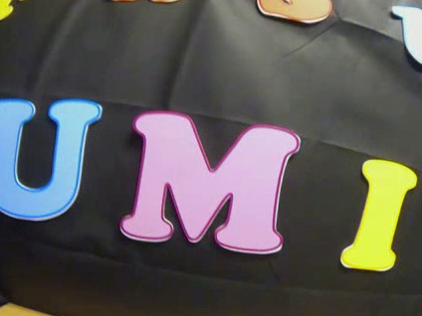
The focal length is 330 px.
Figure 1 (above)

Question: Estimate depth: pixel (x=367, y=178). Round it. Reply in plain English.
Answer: The depth is 71 cm.

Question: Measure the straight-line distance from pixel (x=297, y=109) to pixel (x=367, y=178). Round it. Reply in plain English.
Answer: I get 26 cm.

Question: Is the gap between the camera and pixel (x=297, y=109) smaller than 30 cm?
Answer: No.

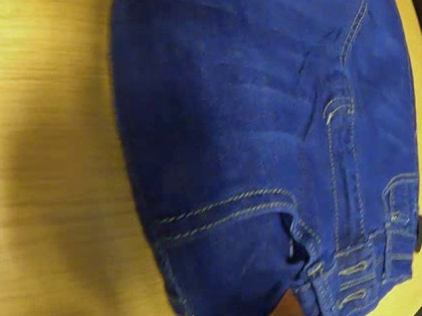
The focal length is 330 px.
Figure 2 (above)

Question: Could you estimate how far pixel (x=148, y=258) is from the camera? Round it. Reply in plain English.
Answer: About 13 cm.

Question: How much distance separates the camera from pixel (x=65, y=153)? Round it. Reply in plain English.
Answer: I'd estimate 11 cm.

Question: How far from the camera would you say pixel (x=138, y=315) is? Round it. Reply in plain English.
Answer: Around 12 cm.

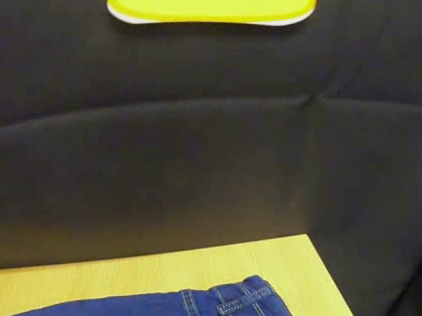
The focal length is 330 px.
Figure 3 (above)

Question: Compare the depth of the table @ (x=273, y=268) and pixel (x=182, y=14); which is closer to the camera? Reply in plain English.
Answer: Pixel (x=182, y=14) is nearer.

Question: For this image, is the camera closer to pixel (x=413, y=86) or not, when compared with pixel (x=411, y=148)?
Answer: Yes.

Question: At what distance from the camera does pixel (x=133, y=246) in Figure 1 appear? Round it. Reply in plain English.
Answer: It's about 69 cm away.

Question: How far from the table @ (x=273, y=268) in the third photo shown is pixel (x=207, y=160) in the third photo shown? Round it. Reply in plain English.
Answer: Around 15 cm.

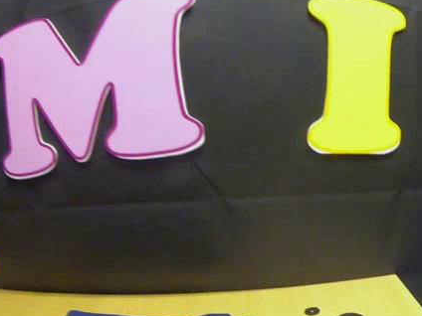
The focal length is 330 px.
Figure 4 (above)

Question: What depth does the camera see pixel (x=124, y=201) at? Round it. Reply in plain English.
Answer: The depth is 52 cm.

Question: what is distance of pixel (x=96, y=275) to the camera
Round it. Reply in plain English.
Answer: Around 57 cm.

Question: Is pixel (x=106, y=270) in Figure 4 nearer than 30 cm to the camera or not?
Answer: No.

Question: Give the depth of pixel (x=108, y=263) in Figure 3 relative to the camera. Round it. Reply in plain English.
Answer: 36 cm from the camera.

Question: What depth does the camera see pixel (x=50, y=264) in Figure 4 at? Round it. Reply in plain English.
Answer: It's 57 cm away.

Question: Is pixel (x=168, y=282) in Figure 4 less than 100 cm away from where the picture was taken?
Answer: Yes.

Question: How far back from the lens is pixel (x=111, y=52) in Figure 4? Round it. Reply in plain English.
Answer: Approximately 46 cm.

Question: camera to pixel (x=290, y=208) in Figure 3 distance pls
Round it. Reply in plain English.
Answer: I'd estimate 38 cm.

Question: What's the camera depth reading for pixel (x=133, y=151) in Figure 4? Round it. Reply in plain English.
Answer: About 49 cm from the camera.

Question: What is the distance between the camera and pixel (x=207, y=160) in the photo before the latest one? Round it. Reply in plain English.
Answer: 32 cm from the camera.

